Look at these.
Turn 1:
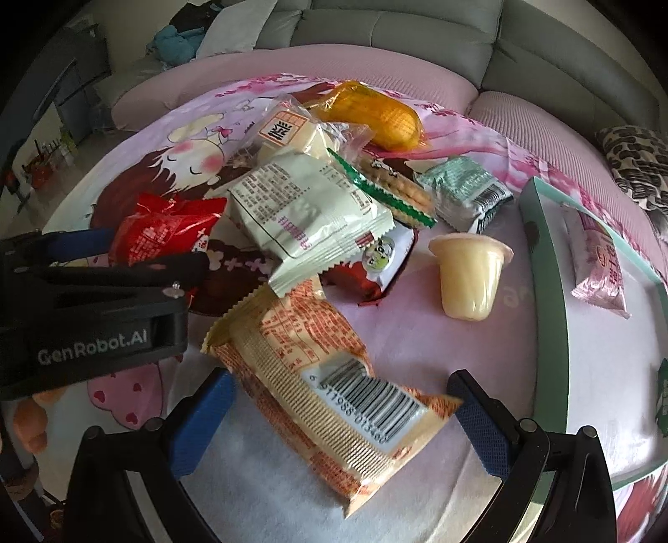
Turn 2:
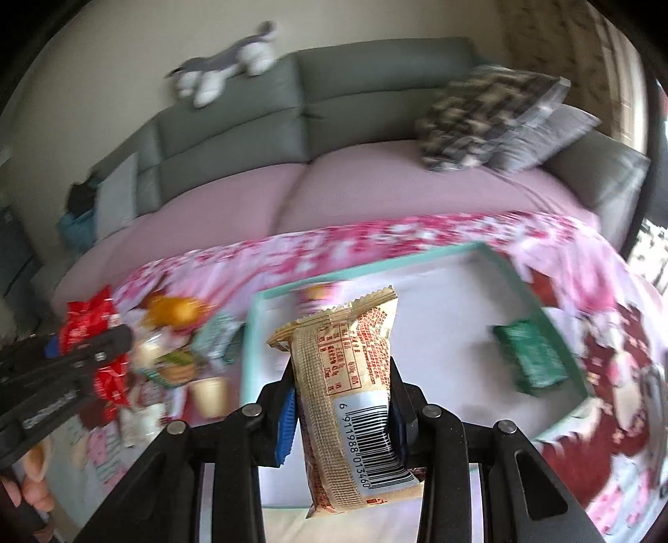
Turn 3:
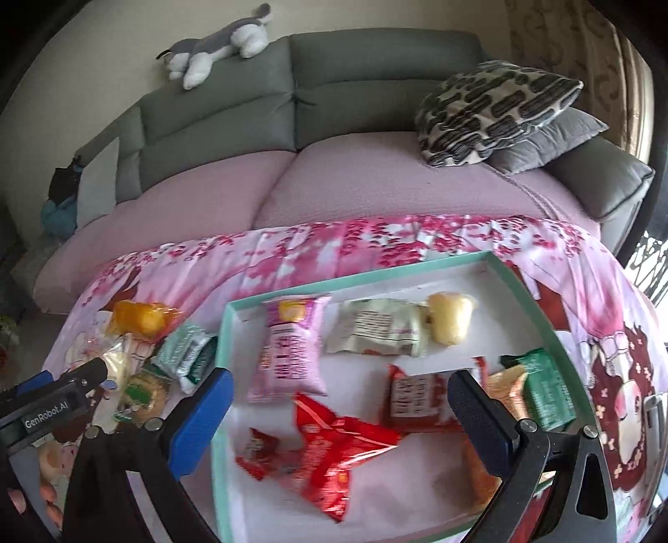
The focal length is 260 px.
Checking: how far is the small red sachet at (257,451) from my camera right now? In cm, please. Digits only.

15.4

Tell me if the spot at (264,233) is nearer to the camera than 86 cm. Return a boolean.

True

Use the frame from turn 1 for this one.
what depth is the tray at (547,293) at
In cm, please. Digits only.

11.6

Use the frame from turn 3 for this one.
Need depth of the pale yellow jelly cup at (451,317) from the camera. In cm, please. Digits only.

19.9

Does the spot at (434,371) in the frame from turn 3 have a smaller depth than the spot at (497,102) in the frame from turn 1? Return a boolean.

True

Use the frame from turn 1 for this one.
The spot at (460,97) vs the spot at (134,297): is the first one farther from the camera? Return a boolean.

True

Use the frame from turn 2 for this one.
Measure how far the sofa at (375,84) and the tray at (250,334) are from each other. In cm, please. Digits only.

99.5

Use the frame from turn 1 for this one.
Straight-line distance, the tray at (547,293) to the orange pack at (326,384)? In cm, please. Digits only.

13.7

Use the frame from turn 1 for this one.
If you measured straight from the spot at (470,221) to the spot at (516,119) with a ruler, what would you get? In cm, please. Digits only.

42.8

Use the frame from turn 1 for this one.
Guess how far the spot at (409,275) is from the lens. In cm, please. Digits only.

13.9

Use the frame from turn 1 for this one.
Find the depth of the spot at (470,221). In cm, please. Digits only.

14.2

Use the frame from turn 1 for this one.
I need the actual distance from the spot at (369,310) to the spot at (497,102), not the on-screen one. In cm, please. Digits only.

63.0

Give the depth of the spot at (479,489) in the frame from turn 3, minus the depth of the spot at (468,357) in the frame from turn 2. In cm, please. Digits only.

-10.0

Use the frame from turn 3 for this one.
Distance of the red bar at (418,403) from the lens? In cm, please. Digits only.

15.5

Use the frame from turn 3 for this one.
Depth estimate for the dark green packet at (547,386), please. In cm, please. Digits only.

14.1

